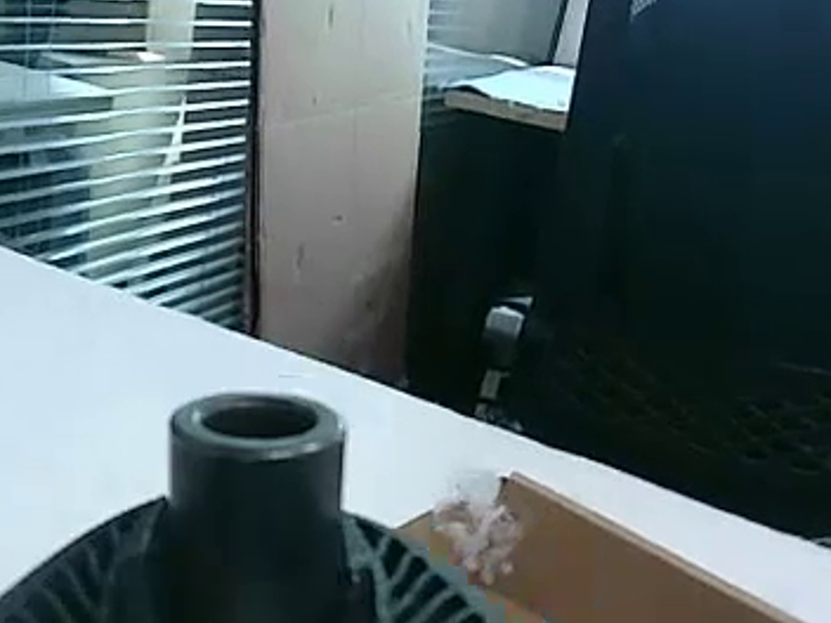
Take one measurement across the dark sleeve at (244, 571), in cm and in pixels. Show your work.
Real size ≈ 1.9 cm
Edges: (169, 573), (346, 570)
Apparent size = √((346 - 169)² + (573 - 570)²) = 177 px
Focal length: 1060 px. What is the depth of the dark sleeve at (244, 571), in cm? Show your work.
Depth = focal length × real size / apparent size = 1060 × 1.9 / 177 = 11.4 cm
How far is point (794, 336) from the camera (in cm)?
59.1
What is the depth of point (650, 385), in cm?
63.9
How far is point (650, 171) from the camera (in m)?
0.606
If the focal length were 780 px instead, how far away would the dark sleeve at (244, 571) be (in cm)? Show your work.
Depth = focal length × real size / apparent size = 780 × 1.9 / 177 = 8.4 cm
